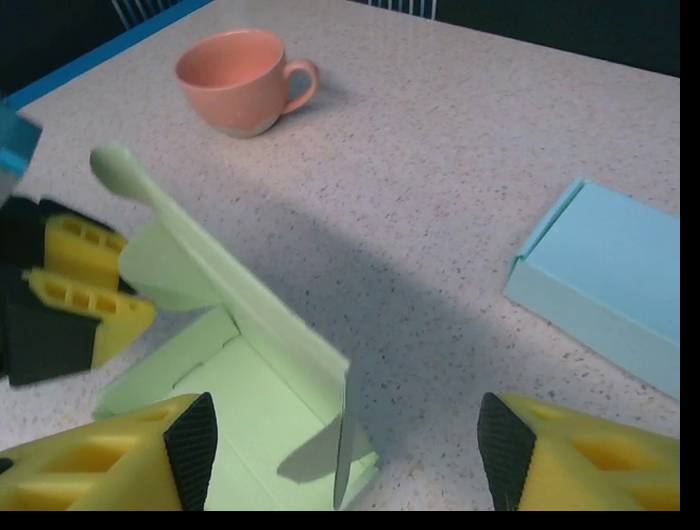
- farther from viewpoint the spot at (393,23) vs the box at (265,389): spot at (393,23)
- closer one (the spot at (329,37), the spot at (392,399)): spot at (392,399)
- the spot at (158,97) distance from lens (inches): 21
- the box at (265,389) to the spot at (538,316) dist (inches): 8
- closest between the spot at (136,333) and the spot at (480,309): spot at (136,333)
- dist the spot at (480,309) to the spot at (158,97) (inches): 19
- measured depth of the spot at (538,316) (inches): 12
